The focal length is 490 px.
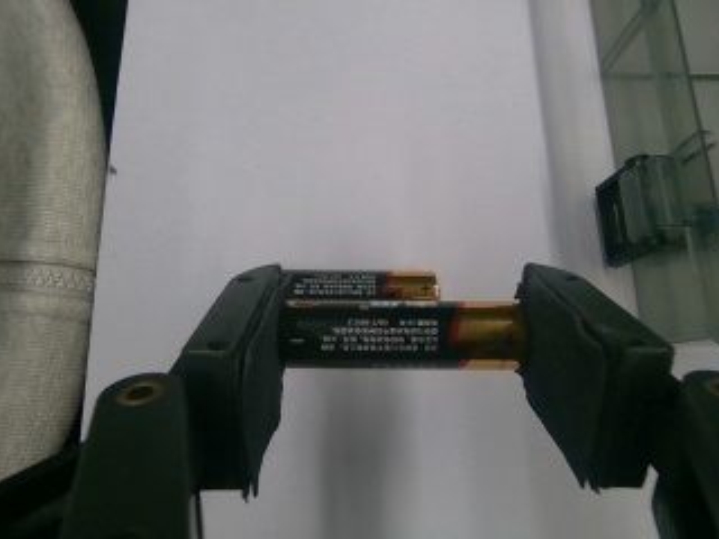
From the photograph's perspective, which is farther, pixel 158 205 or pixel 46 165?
pixel 46 165

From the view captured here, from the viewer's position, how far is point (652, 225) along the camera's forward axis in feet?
0.425

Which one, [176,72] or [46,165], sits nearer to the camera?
[176,72]

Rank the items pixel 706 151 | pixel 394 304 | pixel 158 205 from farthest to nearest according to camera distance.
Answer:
pixel 158 205
pixel 706 151
pixel 394 304

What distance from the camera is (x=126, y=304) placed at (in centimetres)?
14.8

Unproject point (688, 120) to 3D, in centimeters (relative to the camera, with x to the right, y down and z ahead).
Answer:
(8.4, -3.8, 12.4)

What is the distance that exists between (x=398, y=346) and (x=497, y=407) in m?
0.074

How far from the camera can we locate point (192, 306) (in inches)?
5.86

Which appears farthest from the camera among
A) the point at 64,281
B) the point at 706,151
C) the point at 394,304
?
the point at 64,281

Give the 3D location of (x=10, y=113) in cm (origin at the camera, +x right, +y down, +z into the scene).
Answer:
(-14.7, -6.6, 20.4)

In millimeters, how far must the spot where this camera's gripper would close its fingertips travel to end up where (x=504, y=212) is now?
66

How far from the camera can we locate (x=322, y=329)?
8.5 centimetres

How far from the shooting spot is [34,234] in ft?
0.609

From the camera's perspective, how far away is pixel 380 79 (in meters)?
0.170

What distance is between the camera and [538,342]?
0.082m

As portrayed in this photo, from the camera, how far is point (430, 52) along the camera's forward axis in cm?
17.3

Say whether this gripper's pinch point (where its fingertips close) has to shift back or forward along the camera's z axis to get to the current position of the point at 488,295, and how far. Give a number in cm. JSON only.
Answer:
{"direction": "forward", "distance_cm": 4.0}

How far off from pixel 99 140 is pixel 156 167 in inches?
2.52

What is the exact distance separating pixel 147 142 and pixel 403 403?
0.118m

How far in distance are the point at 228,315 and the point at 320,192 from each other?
9.0 centimetres

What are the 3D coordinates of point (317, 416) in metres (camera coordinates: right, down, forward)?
(-0.012, 0.043, 0.143)

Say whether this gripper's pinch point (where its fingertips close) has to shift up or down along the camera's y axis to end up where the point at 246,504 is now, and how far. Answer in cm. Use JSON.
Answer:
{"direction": "down", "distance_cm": 5.9}

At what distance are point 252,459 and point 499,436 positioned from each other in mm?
95

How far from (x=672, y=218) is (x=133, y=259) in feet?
0.503

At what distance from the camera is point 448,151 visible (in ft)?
0.538

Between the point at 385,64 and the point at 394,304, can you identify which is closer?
the point at 394,304

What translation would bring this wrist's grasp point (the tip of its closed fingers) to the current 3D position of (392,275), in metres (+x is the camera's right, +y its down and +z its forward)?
(0.001, -0.005, 0.028)
